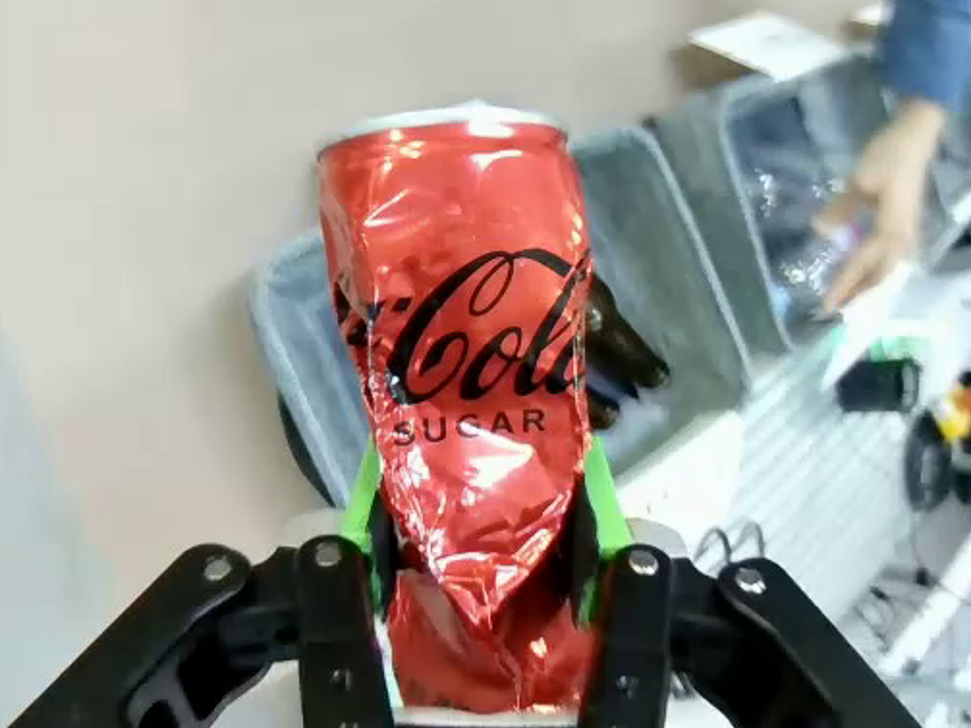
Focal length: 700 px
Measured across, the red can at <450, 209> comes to 39 millimeters.
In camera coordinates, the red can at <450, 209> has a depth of 119 millimeters.
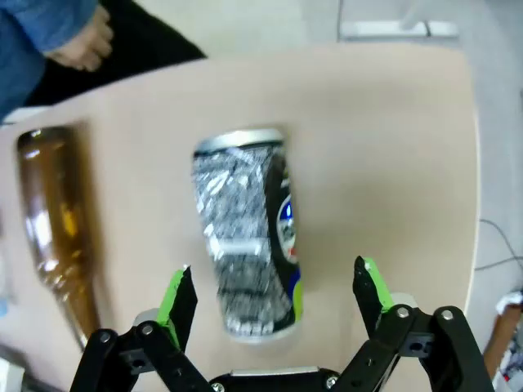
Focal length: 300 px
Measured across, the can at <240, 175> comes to 52 millimeters.
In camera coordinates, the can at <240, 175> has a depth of 147 millimeters.
